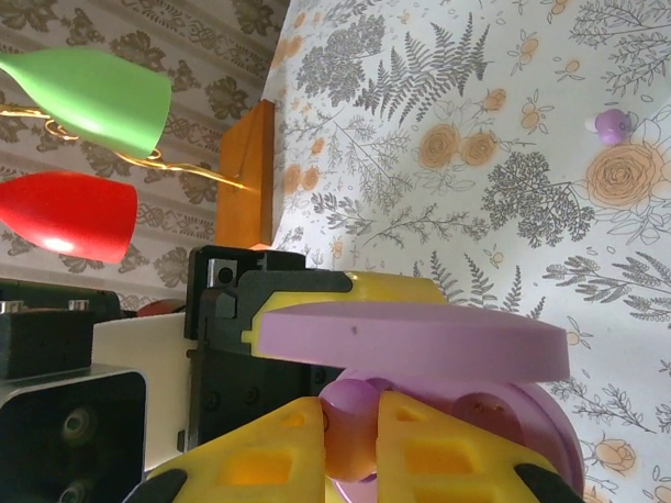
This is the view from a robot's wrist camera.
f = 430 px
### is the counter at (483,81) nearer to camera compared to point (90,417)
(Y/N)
N

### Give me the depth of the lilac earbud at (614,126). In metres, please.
0.251 m

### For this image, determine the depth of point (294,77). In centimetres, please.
57.6 cm

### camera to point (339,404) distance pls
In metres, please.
0.087 m

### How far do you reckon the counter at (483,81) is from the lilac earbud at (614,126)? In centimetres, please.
12.2 cm

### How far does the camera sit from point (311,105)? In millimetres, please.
531 mm

